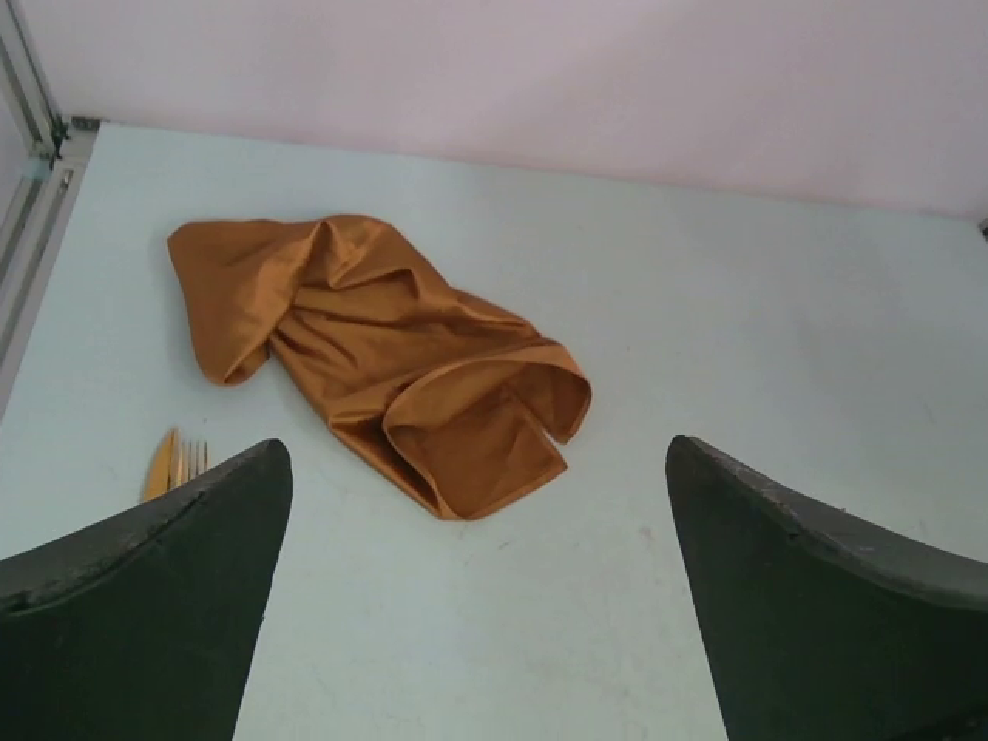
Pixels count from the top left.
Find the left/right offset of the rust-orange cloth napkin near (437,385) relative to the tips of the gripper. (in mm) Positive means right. -33
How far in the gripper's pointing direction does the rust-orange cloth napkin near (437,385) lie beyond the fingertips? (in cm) 25.9
